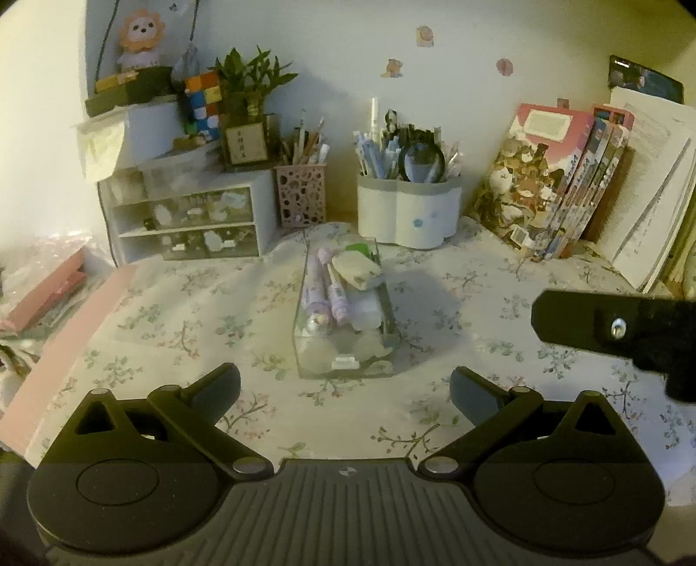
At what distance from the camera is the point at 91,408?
67 mm

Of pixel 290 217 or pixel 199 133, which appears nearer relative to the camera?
pixel 199 133

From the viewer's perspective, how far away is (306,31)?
0.366m

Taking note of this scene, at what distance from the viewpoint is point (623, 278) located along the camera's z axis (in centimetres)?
35.4

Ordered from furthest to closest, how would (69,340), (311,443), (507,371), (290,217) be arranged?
(290,217)
(69,340)
(507,371)
(311,443)

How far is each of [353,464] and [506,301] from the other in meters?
0.308

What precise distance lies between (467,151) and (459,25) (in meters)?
0.219

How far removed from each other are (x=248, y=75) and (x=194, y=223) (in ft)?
0.739

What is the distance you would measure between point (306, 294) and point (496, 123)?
436 mm

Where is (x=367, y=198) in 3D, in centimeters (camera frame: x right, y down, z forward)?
(2.5, -12.0, 39.9)

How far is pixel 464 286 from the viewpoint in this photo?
0.340 meters

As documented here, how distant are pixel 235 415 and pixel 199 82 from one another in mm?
426

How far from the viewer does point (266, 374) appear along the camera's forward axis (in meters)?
0.245

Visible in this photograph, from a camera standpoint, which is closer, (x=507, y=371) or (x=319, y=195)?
(x=507, y=371)

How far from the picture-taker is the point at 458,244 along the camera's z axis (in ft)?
1.411

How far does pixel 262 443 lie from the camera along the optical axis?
0.194 m

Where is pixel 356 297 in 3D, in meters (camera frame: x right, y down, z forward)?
(0.007, 0.002, 0.242)

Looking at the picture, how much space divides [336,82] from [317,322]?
0.390 metres

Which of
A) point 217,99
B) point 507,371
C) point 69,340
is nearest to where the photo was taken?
point 507,371

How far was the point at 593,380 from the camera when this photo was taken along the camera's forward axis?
0.712 ft

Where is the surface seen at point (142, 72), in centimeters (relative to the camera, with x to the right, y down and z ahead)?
(-27.2, -29.3, 29.1)

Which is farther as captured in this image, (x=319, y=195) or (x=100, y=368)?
(x=319, y=195)

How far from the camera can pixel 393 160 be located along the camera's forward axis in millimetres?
365
